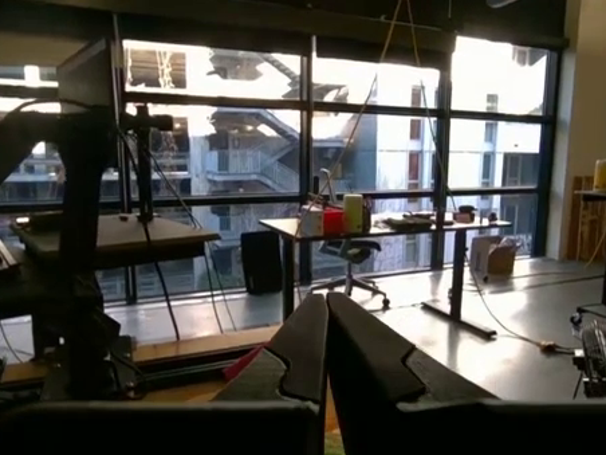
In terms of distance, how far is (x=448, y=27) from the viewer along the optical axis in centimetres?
398.6

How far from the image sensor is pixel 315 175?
381.5cm

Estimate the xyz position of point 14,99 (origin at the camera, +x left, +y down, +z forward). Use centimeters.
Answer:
(199.4, -87.9, 292.0)

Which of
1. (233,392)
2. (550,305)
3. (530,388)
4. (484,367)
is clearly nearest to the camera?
(233,392)

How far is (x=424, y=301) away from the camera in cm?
364.5

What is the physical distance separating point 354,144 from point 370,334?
156.13 inches

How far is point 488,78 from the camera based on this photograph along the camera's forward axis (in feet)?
14.376

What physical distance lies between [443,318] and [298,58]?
2.373 m

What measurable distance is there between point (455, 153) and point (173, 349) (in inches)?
163.74

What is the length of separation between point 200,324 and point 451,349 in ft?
5.531

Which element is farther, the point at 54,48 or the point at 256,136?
the point at 256,136

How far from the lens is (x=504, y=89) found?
14.694ft

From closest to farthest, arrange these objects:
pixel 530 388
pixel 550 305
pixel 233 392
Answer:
pixel 233 392, pixel 530 388, pixel 550 305

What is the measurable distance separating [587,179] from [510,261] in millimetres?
1169

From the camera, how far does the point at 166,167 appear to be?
3390mm

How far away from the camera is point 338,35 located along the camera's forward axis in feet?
11.728

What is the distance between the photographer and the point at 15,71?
2.898 metres

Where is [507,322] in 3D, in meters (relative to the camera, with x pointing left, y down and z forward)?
(-1.500, 0.700, 3.209)

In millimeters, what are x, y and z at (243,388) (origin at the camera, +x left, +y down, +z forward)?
(8, 22, 60)

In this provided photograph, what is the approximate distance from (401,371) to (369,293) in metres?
3.762

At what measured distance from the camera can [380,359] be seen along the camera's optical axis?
0.070 metres

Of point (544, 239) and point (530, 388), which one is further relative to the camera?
point (544, 239)

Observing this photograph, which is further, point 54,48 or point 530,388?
point 54,48
